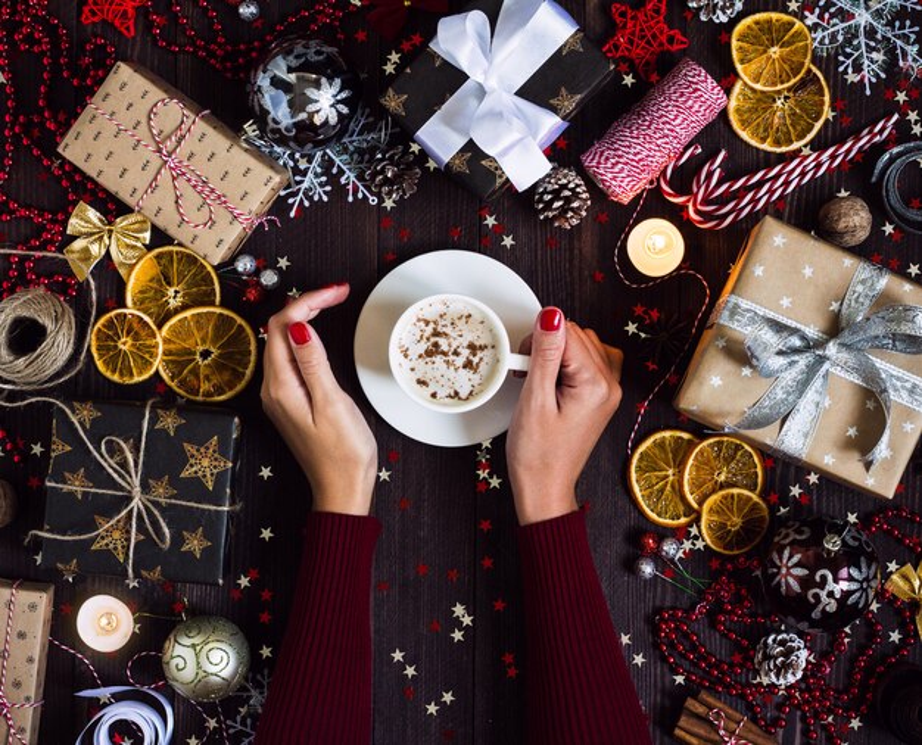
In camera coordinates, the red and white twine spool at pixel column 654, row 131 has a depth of 83.6 centimeters.
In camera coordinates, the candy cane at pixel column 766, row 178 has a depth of 87.8 centimeters.
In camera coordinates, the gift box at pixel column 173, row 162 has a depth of 86.2 centimeters.
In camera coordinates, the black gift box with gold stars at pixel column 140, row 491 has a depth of 86.4 centimeters.
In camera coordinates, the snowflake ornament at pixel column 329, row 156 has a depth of 89.1 centimeters.
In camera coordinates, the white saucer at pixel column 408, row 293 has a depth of 86.9 centimeters.
